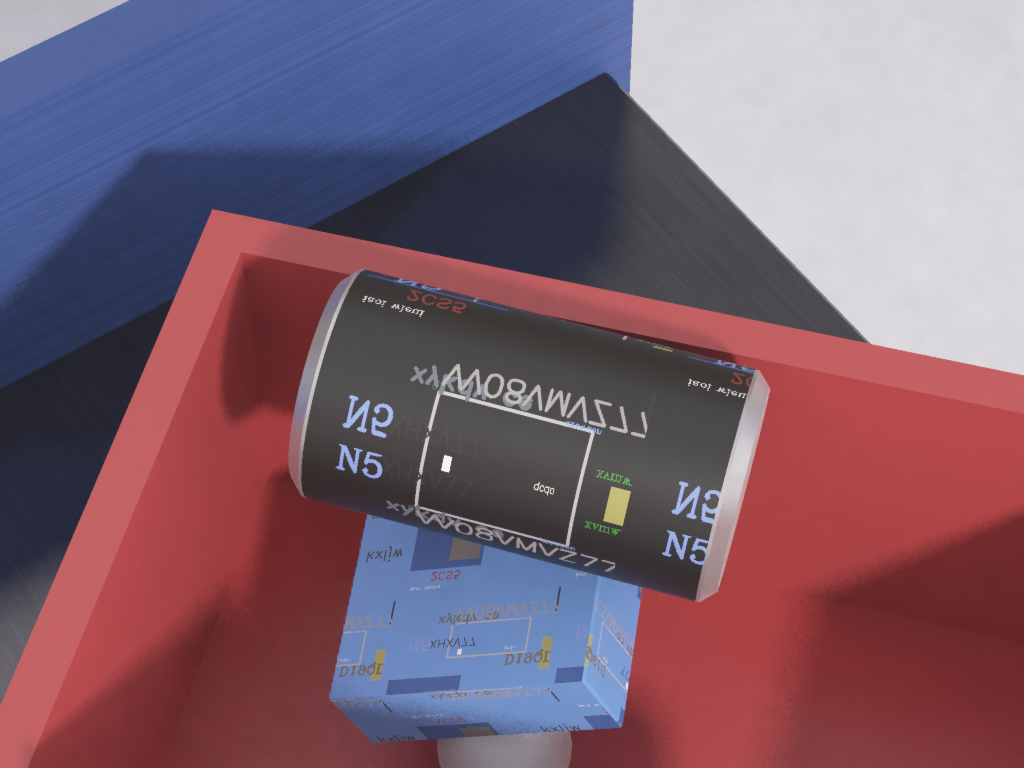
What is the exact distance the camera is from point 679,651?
0.861 m

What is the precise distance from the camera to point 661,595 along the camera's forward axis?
87.3 cm

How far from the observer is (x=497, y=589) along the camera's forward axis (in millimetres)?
791

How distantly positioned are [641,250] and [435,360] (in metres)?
0.233

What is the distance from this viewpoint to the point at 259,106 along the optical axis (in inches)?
35.62

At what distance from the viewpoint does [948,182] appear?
2.021 metres

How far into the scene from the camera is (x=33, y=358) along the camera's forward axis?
92.5cm

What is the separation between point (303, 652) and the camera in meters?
0.862

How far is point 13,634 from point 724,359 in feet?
0.813

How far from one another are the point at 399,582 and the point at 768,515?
118mm

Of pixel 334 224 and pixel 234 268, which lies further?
pixel 334 224

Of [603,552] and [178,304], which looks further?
[178,304]

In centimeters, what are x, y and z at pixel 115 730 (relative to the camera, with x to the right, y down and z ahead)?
(-11.2, 9.8, 78.0)

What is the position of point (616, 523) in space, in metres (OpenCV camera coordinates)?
(0.028, 0.037, 0.736)

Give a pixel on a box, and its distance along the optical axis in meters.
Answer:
[478,641], 0.783 meters

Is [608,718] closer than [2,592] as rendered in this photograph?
Yes

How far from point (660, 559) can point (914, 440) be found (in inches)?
3.88

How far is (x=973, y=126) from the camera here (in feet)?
6.735
